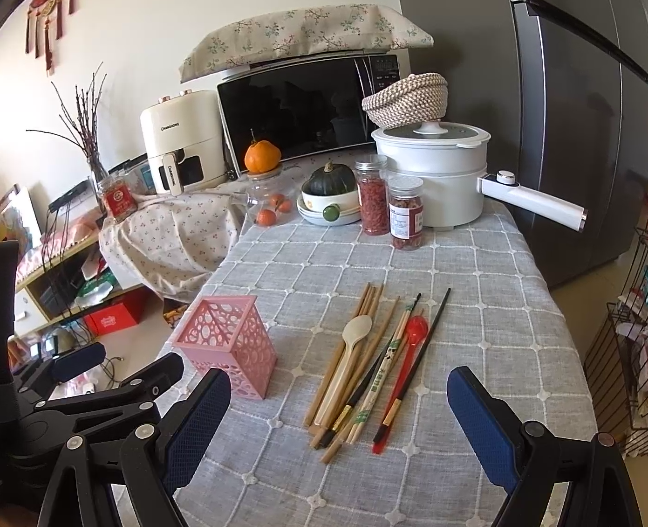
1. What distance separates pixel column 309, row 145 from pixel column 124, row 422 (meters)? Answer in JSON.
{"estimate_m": 0.702}
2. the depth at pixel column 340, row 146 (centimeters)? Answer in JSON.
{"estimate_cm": 70.1}
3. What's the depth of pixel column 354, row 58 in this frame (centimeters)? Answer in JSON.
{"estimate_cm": 56.4}
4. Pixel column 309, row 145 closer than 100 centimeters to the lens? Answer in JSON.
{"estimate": true}
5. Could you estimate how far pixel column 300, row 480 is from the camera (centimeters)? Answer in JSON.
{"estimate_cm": 21.1}
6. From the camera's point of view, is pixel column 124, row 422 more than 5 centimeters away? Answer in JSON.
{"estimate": true}
